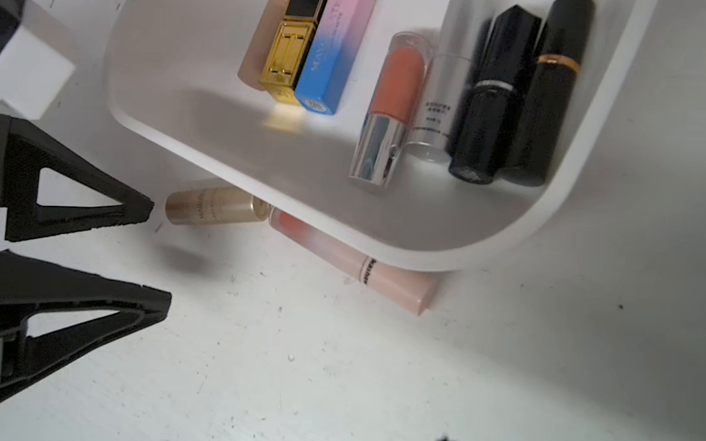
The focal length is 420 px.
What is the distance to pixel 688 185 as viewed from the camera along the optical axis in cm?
19.0

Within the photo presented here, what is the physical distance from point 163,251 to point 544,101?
22.5cm

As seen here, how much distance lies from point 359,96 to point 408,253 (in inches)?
4.82

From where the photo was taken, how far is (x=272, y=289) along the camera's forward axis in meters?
0.233

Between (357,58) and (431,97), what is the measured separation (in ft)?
0.203

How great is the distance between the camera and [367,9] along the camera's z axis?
24.7cm

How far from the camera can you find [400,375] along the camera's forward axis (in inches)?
8.02

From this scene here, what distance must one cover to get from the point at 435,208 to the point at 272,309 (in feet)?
0.327

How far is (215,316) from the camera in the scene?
0.240 meters

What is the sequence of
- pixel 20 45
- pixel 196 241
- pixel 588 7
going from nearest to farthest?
pixel 20 45, pixel 588 7, pixel 196 241

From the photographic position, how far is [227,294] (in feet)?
0.791

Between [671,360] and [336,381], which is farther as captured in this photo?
[336,381]

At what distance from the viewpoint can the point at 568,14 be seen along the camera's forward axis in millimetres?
202

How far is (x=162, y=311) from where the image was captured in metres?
0.189

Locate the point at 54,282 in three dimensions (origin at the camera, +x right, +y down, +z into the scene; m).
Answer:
(-0.120, 0.023, 0.156)

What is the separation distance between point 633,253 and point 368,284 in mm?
109

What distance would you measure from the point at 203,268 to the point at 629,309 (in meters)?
0.211

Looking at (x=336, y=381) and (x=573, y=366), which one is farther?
(x=336, y=381)

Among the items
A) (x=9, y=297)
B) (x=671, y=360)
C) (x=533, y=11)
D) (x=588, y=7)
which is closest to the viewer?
(x=9, y=297)

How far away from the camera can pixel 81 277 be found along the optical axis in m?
0.162

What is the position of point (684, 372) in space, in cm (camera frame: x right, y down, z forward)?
(12.2, 5.3, 17.6)

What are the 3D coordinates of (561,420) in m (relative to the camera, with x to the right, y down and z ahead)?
(0.082, 0.075, 0.182)

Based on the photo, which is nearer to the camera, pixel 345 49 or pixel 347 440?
pixel 347 440
